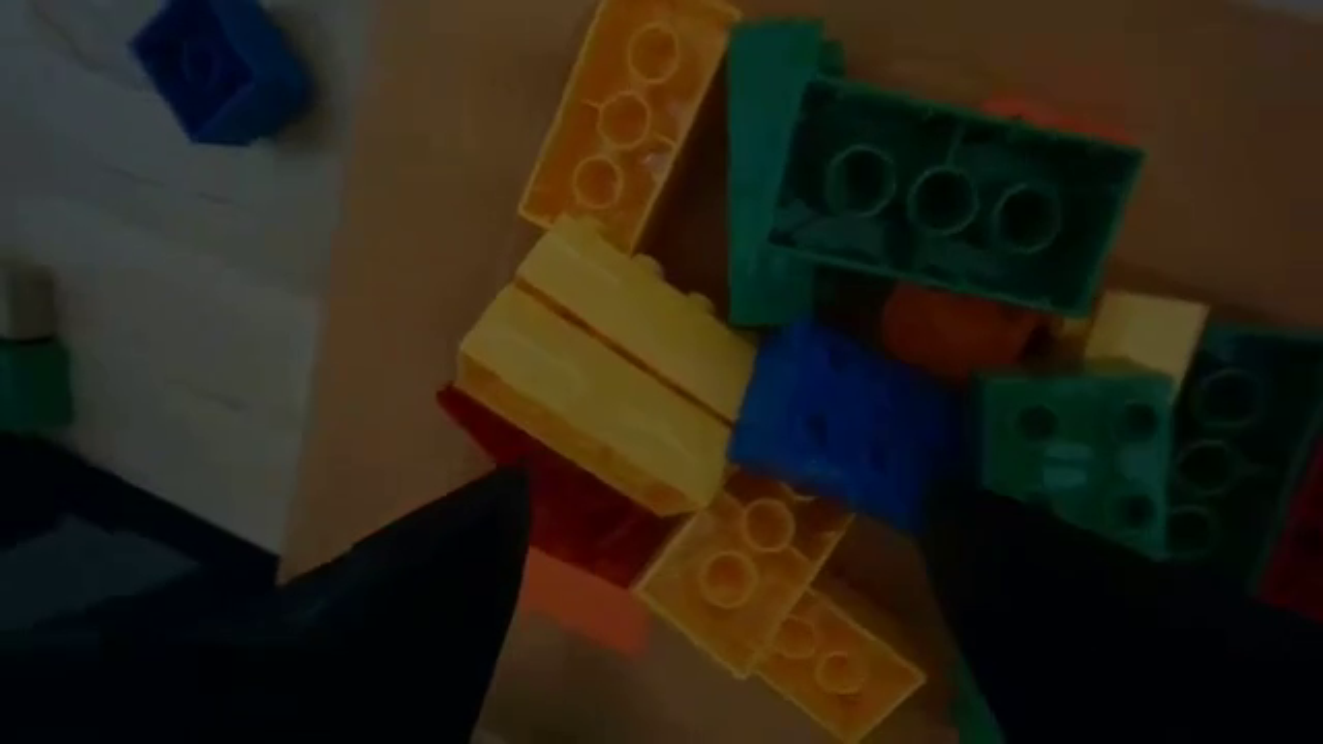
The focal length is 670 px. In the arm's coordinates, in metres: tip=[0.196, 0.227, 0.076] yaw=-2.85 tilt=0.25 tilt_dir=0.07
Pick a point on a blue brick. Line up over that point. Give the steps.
Blue brick: pixel (848, 426)
Going straight down, the gripper lands at: (762, 403)
Gap right in the image ≈ 0.018 m
Gap up in the image ≈ -0.005 m
Image right, in the arm's axes = (cos(yaw), sin(yaw)) = (cos(-2.85), sin(-2.85)) = (-0.958, -0.287)
Image up, in the arm's axes = (-sin(yaw), cos(yaw)) = (0.287, -0.958)
Move = gap right * image right + gap up * image up = 0.018 * (-0.958, -0.287) + (-0.005) * (0.287, -0.958) = (-0.019, 0.000) m
Goal = tip + move = (0.196, 0.227) + (-0.019, 0.000) = (0.177, 0.227) m
Length of the move = sqrt((-0.019)^2 + 0.000^2) = 0.019 m
Lined up to begin with (within 0.02 m)? 0.019 < 0.02, so yes
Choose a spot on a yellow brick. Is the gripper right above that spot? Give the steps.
Yellow brick: pixel (544, 375)
Going straight down, the gripper lands at: (762, 403)
Gap right in the image ≈ -0.048 m
Gap up in the image ≈ 0.005 m
Image right, in the arm's axes = (cos(yaw), sin(yaw)) = (cos(-2.85), sin(-2.85)) = (-0.958, -0.287)
Image up, in the arm's axes = (-sin(yaw), cos(yaw)) = (0.287, -0.958)
Move = gap right * image right + gap up * image up = -0.048 * (-0.958, -0.287) + 0.005 * (0.287, -0.958) = (0.047, 0.009) m
Goal = tip + move = (0.196, 0.227) + (0.047, 0.009) = (0.243, 0.236) m
Length of the move = sqrt(0.047^2 + 0.009^2) = 0.048 m
Lined up (within 0.02 m)? 0.048 >= 0.02, so no
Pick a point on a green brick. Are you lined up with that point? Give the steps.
Green brick: pixel (1071, 424)
Going straight down, the gripper lands at: (762, 403)
Gap right in the image ≈ 0.060 m
Gap up in the image ≈ 0.003 m
Image right, in the arm's axes = (cos(yaw), sin(yaw)) = (cos(-2.85), sin(-2.85)) = (-0.958, -0.287)
Image up, in the arm's axes = (-sin(yaw), cos(yaw)) = (0.287, -0.958)
Move = gap right * image right + gap up * image up = 0.060 * (-0.958, -0.287) + 0.003 * (0.287, -0.958) = (-0.057, -0.020) m
Goal = tip + move = (0.196, 0.227) + (-0.057, -0.020) = (0.139, 0.207) m
Length of the move = sqrt((-0.057)^2 + (-0.020)^2) = 0.060 m
Lined up (within 0.02 m)? 0.060 >= 0.02, so no
